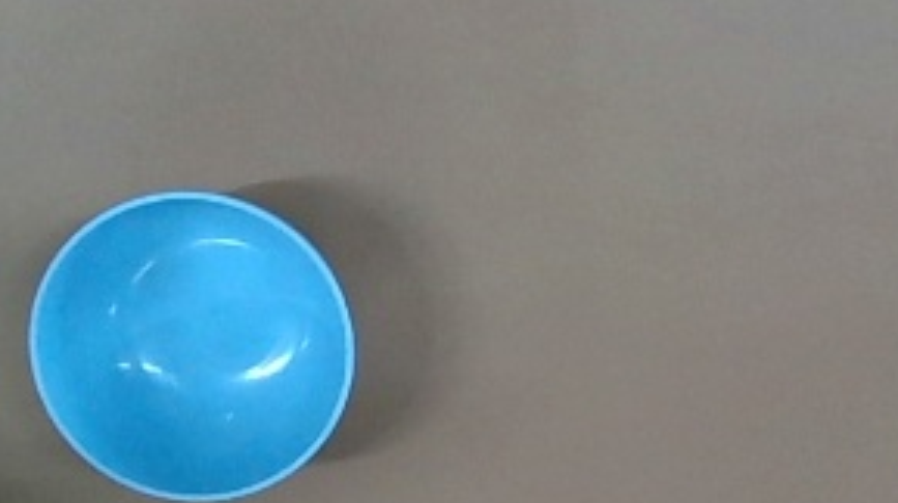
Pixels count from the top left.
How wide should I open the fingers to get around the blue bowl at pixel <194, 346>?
13.4 centimeters

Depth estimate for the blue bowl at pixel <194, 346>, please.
54.8 centimeters

